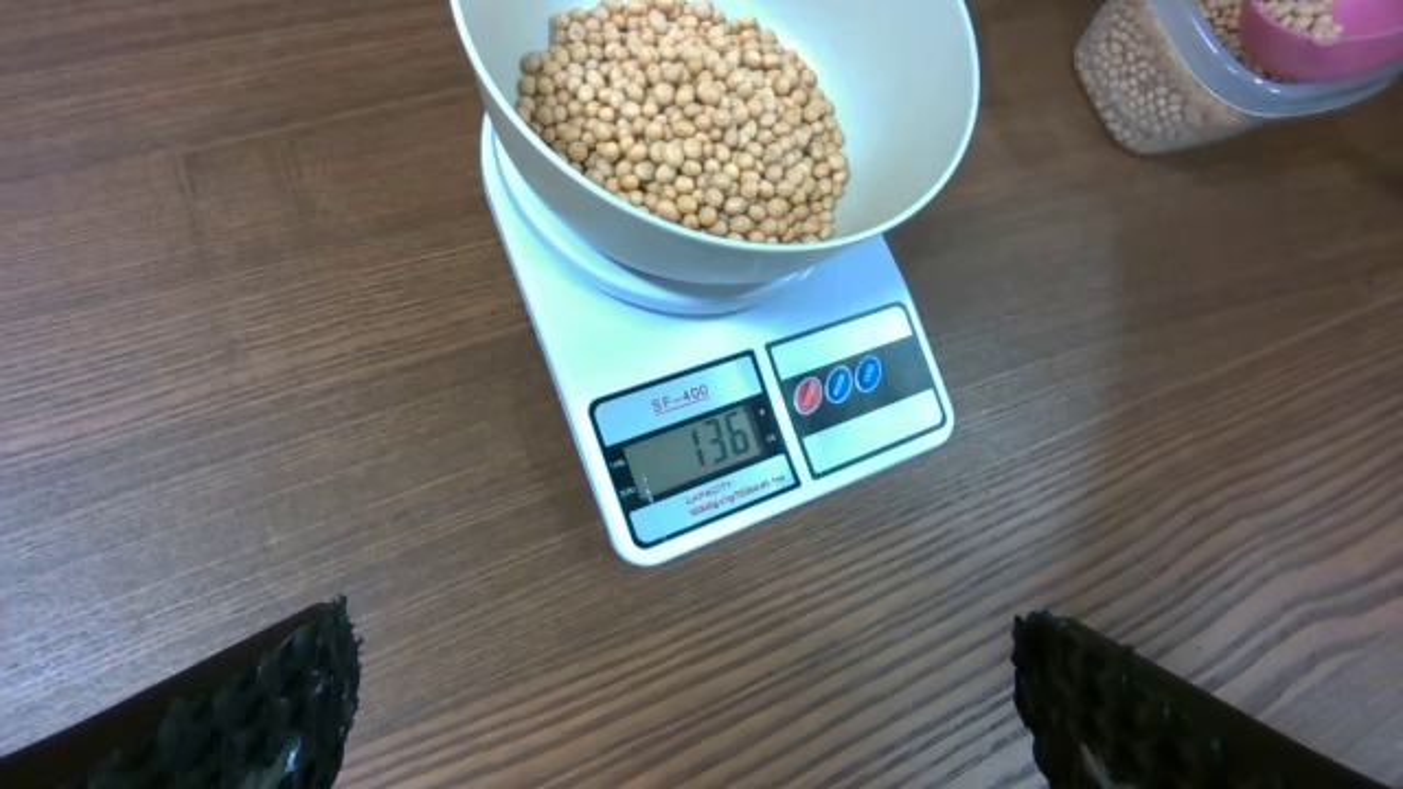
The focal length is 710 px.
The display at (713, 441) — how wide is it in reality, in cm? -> Measured across, the display at (713, 441) comes to 1.9 centimeters.
